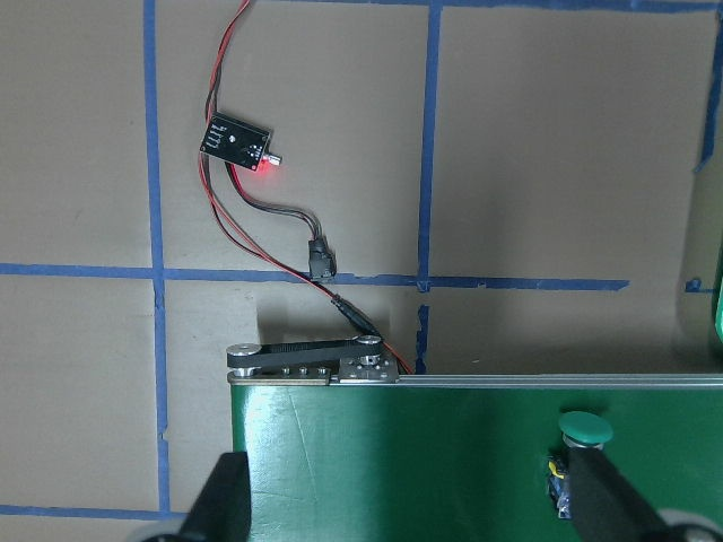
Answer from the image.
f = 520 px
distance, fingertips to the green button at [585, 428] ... 31.2 centimetres.
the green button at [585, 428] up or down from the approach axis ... Down.
